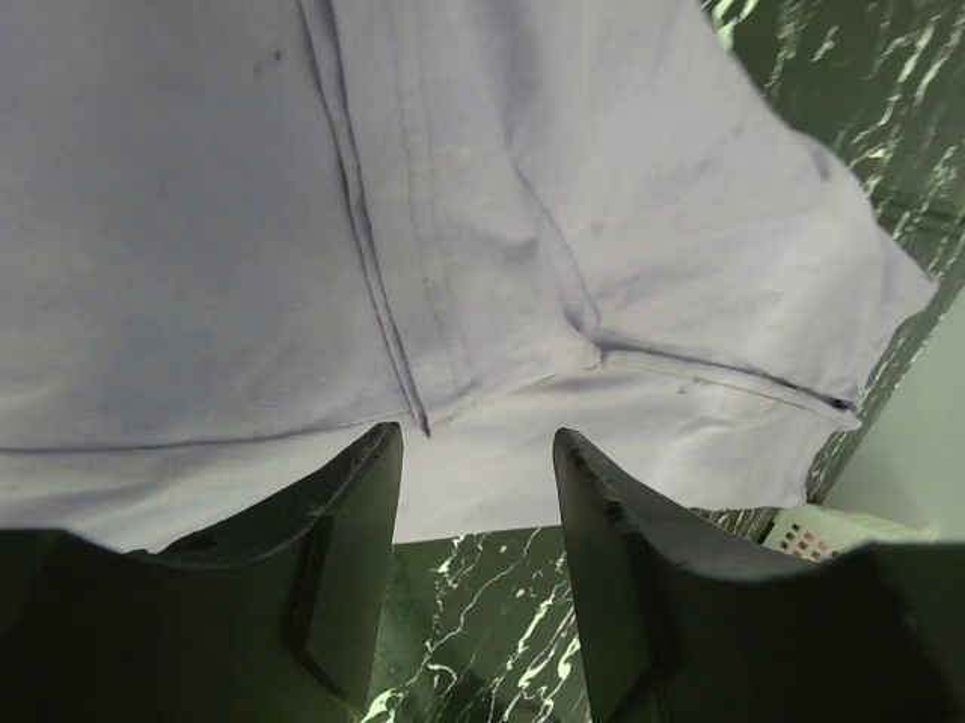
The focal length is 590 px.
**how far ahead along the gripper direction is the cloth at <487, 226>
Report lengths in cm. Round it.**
Roughly 8 cm.

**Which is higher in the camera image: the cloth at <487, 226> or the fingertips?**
The cloth at <487, 226>.

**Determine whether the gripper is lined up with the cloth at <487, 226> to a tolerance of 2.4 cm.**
Yes.

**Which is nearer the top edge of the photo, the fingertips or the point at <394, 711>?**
The fingertips.

